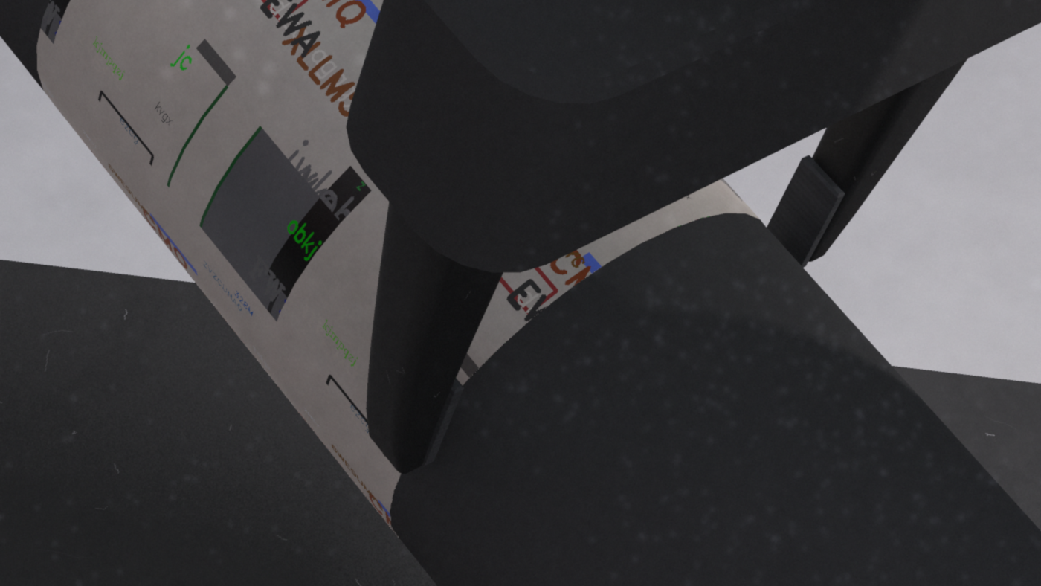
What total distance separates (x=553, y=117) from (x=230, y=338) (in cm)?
50.6

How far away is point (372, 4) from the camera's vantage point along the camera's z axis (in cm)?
51.3

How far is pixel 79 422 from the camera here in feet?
2.827

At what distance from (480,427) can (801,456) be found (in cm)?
5.5

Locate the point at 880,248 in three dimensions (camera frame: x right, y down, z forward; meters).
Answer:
(0.245, -0.031, 1.957)

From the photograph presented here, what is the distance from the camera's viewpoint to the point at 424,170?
0.405 meters

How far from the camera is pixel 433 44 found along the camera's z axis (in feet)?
1.282

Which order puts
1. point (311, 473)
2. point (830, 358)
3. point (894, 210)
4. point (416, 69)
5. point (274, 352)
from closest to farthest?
point (416, 69) < point (830, 358) < point (274, 352) < point (311, 473) < point (894, 210)

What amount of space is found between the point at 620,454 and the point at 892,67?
0.080 metres

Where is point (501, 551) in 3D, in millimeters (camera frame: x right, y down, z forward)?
(-3, 44, 488)

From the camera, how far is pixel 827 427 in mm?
479

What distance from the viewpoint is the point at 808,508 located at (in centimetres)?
46.9

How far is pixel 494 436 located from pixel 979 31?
0.105 meters

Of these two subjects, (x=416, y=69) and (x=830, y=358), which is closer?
(x=416, y=69)

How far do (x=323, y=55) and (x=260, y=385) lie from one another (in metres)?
0.370

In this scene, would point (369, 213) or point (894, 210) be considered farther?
point (894, 210)

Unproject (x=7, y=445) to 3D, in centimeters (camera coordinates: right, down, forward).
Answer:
(-15.2, 4.5, 85.6)

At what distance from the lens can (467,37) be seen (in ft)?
1.264

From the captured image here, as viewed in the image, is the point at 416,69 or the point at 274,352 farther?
the point at 274,352

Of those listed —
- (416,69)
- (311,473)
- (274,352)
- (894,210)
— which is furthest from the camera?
(894,210)

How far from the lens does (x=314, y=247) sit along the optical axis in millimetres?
505

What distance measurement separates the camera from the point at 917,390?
86.4 centimetres

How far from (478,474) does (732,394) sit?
0.150ft
